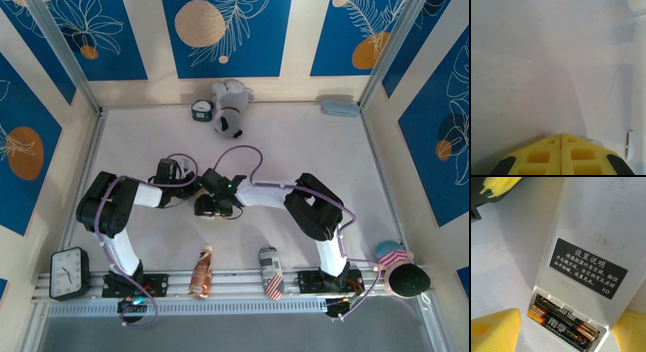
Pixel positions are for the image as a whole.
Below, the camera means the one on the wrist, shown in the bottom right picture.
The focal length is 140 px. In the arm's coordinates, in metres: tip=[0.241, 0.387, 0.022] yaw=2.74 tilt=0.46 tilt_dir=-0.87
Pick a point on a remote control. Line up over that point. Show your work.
Remote control: at (596, 231)
Where the gripper would land: (568, 315)
Error right in the picture ≈ 0.018 m
Error up in the picture ≈ 0.054 m
Picture right, in the arm's axes = (cos(yaw), sin(yaw)) = (cos(2.74), sin(2.74)) = (-0.920, 0.391)
Picture up, in the arm's axes = (-sin(yaw), cos(yaw)) = (-0.391, -0.920)
Move = error right * picture right + error up * picture up = 0.018 * (-0.920, 0.391) + 0.054 * (-0.391, -0.920) = (-0.038, -0.043) m
Target = tip + move = (0.241, 0.387) + (-0.038, -0.043) = (0.203, 0.344) m
Length of the move = sqrt((-0.038)^2 + (-0.043)^2) = 0.057 m
Lined up to begin with (within 0.02 m)? 0.057 >= 0.02, so no
